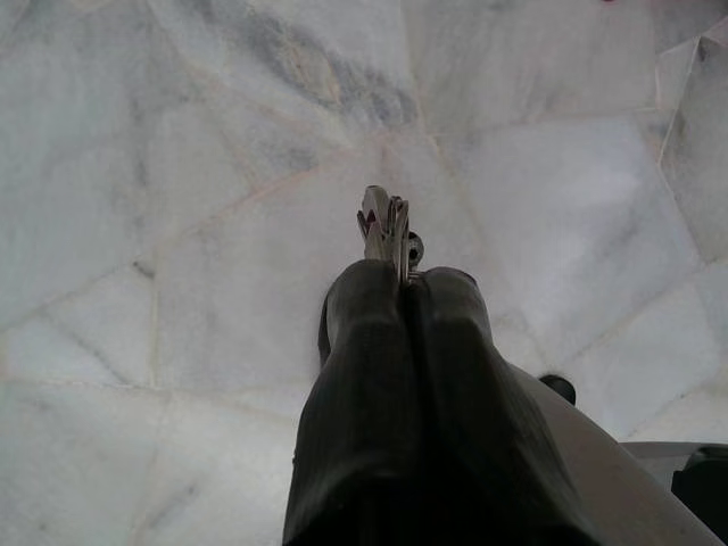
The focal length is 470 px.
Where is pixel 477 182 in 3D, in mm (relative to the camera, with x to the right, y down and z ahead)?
(153, -124, 652)

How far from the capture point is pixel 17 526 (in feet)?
1.919

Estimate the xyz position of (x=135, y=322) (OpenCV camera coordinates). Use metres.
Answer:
(-0.305, 0.068, 0.602)

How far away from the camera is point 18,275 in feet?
1.947

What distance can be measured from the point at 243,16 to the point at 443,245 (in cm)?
41.4

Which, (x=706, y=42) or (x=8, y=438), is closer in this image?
(x=8, y=438)

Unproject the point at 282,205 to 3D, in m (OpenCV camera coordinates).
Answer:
(-0.116, -0.088, 0.622)

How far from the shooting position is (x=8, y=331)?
589 millimetres

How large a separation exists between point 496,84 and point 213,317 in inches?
20.07

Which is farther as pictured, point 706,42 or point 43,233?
point 706,42

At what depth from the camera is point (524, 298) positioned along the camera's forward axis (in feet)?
2.159

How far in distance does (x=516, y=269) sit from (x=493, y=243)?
0.050 m

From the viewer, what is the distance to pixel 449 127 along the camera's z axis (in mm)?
649

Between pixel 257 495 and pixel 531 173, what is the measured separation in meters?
0.583

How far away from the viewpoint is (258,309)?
2.019ft

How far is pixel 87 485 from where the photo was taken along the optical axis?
1.942 feet

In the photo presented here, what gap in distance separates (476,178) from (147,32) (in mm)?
487

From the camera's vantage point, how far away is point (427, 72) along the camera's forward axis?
2.122 ft

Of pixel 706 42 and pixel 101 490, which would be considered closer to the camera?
pixel 101 490

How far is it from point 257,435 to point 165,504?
0.148 metres

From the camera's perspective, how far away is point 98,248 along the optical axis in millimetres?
602
